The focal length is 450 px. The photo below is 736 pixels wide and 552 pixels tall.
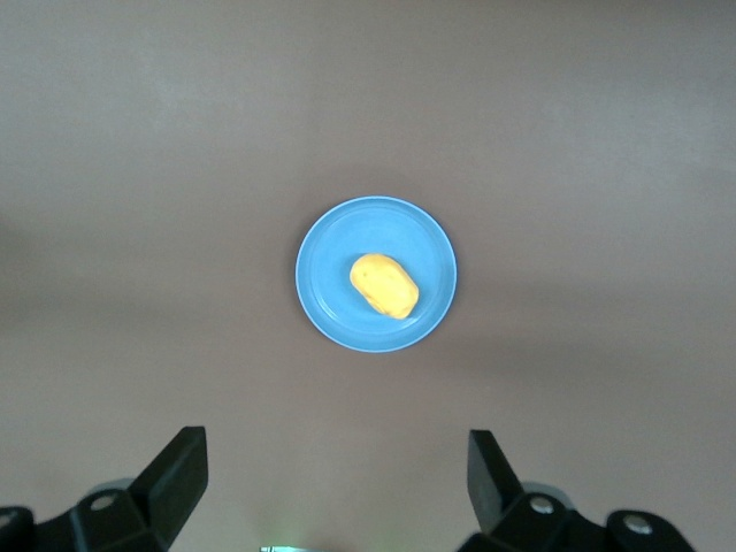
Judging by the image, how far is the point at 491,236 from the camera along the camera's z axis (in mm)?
558

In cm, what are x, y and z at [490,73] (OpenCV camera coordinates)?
(13.9, -23.8, 51.5)

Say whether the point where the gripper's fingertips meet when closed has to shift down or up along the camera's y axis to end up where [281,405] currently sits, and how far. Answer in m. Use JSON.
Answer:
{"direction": "down", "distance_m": 0.116}

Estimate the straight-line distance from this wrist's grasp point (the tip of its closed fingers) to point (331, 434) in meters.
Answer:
0.487

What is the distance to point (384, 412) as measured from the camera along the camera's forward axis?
614mm

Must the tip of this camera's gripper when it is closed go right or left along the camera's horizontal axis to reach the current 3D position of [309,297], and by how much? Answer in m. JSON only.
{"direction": "left", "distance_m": 0.066}

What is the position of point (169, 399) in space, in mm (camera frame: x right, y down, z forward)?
(-278, 168, 610)

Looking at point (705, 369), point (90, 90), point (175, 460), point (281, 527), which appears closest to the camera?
point (175, 460)

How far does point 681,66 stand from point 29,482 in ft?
3.352

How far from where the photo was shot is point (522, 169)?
1.770 ft

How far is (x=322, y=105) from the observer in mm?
523

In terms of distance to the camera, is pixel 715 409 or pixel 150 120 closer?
pixel 150 120

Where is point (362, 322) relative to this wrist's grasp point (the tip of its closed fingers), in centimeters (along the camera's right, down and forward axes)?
(0.0, -0.2, 41.3)

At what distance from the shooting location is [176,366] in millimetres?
599

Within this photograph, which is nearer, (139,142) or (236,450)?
(139,142)

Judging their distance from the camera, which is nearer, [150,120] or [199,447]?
[199,447]

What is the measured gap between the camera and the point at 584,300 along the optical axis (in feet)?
1.892

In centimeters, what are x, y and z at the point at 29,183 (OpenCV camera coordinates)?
(-42.2, -11.7, 54.4)

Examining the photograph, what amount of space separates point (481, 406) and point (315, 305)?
267 mm

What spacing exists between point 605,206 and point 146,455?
70.6 centimetres

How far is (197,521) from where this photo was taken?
2.151 ft

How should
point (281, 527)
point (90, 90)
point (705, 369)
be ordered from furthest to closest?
point (281, 527), point (705, 369), point (90, 90)

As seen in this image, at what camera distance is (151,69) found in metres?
0.514

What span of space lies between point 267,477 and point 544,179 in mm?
554

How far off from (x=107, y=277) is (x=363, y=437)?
403 mm

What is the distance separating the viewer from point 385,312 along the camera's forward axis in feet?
1.760

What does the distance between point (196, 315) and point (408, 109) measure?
37.4cm
